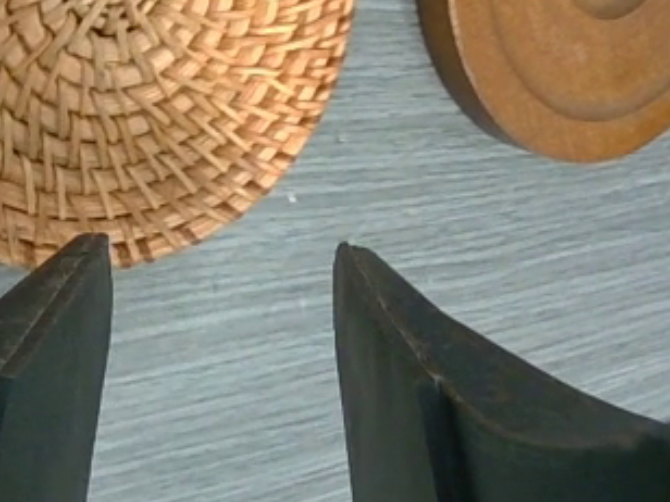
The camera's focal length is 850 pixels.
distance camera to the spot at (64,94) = 0.14 metres
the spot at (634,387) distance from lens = 0.28 metres
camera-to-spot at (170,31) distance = 0.15 metres
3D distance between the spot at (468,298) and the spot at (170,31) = 0.11 metres
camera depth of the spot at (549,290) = 0.24 metres
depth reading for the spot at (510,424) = 0.07 metres
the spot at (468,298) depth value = 0.23 metres
